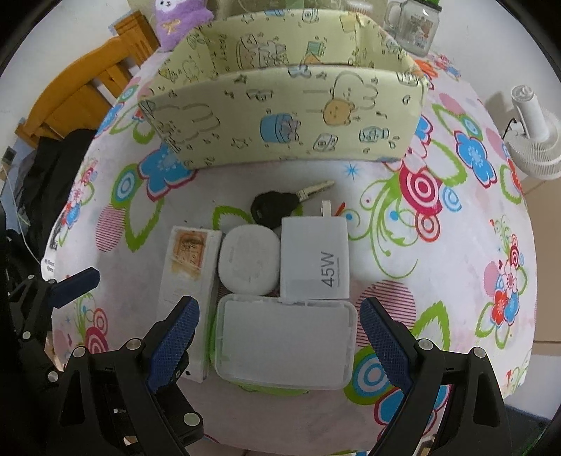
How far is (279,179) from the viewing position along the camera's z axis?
185 mm

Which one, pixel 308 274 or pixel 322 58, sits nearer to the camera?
pixel 308 274

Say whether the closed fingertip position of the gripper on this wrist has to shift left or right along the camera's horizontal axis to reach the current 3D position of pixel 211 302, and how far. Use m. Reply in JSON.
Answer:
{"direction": "left", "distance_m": 0.051}

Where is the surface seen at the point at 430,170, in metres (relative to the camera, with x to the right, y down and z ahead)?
(0.157, -0.072, 0.176)

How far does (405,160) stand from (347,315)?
0.539 feet

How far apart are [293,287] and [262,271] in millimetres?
25

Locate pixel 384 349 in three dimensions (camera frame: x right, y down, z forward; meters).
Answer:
(0.046, 0.048, 0.077)

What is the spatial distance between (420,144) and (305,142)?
0.142 m

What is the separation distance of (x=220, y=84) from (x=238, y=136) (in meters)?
0.050

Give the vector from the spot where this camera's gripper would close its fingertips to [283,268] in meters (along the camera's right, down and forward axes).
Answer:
(0.002, -0.017, 0.015)

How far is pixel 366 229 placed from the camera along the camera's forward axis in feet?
0.552

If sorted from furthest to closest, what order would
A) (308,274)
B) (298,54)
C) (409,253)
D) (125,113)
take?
(125,113)
(298,54)
(409,253)
(308,274)

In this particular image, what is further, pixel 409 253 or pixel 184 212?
pixel 184 212

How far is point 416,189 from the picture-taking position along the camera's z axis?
0.568ft

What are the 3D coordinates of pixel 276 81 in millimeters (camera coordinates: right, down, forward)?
(-1, -90, 99)

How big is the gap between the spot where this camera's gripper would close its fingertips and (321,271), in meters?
0.032

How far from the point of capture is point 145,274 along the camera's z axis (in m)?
0.176

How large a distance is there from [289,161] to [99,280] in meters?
0.206

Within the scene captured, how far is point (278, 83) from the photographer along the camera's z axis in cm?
10.0

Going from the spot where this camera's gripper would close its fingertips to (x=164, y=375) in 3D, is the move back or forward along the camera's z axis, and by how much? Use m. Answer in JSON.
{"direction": "back", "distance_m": 0.061}

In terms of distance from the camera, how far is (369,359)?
14.3 centimetres

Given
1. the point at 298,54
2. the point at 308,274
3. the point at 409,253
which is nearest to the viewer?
the point at 308,274

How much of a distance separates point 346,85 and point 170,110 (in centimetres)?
11.4

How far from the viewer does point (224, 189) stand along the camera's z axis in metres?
0.187

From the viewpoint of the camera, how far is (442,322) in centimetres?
14.1

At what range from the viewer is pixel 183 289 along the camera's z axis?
148 mm
